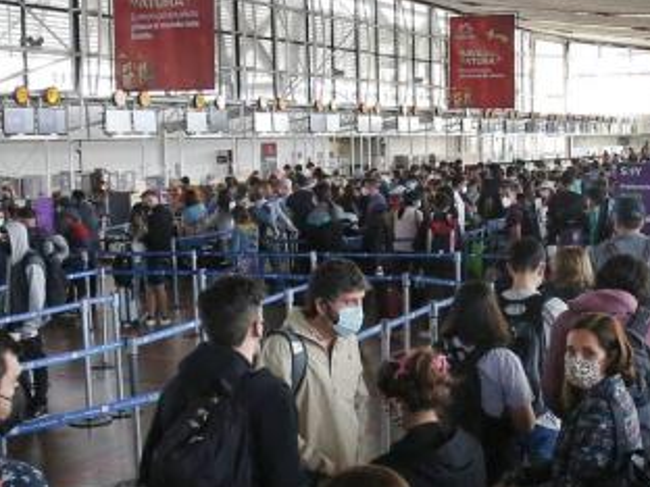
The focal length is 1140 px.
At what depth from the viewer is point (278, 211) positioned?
655 inches

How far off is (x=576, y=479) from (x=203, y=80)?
11.7m

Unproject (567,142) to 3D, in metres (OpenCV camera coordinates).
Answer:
(11.51, -4.78, 54.25)

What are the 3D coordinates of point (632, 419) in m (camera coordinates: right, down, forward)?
(1.01, 0.58, 3.73)

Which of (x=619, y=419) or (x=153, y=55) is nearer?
(x=619, y=419)

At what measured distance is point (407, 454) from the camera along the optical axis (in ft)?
10.5

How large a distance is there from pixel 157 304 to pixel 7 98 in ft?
21.0

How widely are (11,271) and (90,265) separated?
4.52 m

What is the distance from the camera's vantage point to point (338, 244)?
15543mm

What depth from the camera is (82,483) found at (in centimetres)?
755

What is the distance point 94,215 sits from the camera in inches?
648

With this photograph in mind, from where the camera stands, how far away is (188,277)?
17.7 m

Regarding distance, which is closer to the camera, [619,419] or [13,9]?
[619,419]

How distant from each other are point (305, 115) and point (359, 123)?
10.9 ft

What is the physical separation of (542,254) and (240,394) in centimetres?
259

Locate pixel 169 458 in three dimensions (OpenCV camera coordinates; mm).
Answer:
(-443, 617, 3260)

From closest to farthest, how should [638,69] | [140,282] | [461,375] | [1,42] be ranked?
[461,375], [140,282], [1,42], [638,69]

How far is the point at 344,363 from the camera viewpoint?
4321 mm

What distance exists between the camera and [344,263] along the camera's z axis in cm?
435

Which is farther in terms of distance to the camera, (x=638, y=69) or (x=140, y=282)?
(x=638, y=69)

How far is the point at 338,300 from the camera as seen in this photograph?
424 cm

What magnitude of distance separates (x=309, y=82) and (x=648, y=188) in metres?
19.7

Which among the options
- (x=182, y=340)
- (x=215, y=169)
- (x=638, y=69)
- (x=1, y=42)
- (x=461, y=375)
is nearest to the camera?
(x=461, y=375)
